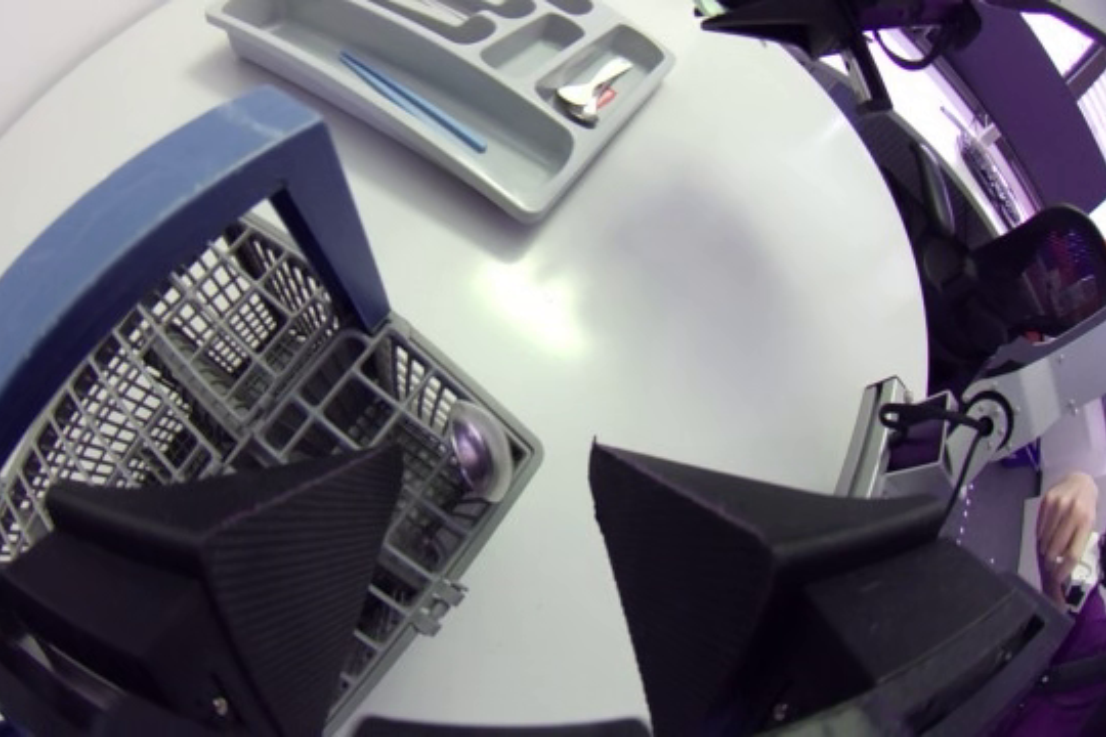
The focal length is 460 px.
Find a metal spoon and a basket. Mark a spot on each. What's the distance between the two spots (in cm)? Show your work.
Metal spoon: pixel (474, 447), depth ≈ 11.4 cm
Basket: pixel (173, 349), depth ≈ 12.5 cm
Offset across the image ≈ 10.3 cm
Depth offset = 12.5 - 11.4 = 1.1 cm
Distance = sqrt(offset across the image^2 + depth offset^2) = sqrt(10.3^2 + 1.1^2) = 10.4 cm
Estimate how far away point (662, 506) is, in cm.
6.8
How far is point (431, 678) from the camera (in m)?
0.199
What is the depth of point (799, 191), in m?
0.394
